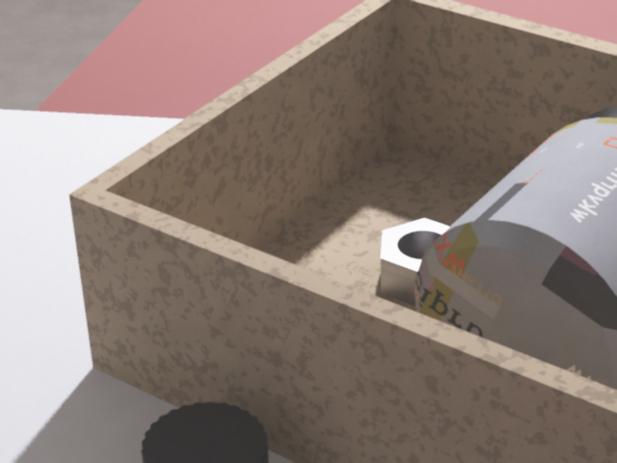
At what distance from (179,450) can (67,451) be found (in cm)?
5.9

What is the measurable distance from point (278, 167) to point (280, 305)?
0.444 feet

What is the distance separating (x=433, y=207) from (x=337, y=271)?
0.198 feet

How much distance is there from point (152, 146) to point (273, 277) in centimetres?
9.3

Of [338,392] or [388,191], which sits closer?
[338,392]

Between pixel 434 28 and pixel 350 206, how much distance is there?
83 mm

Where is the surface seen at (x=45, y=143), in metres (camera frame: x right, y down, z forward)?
(-0.120, -0.040, 0.684)

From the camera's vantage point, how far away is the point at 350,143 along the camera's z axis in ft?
2.085

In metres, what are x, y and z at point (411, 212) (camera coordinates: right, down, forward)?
(0.043, -0.008, 0.622)

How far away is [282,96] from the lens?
0.581 m

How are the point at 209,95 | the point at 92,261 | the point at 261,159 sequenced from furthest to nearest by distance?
1. the point at 209,95
2. the point at 261,159
3. the point at 92,261

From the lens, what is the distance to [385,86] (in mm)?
645

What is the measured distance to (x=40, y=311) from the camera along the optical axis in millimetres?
577

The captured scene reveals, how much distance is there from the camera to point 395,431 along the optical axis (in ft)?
1.520

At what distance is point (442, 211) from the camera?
0.622 metres

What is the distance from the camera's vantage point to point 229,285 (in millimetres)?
478

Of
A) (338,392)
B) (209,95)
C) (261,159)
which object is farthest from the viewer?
(209,95)

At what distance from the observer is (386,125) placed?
0.657 meters

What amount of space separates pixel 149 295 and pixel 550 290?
0.136 meters

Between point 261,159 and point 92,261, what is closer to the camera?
point 92,261

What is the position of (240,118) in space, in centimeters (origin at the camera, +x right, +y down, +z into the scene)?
(-2.6, -4.3, 56.1)

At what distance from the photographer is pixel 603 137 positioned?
0.508 m

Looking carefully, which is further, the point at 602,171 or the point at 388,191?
the point at 388,191
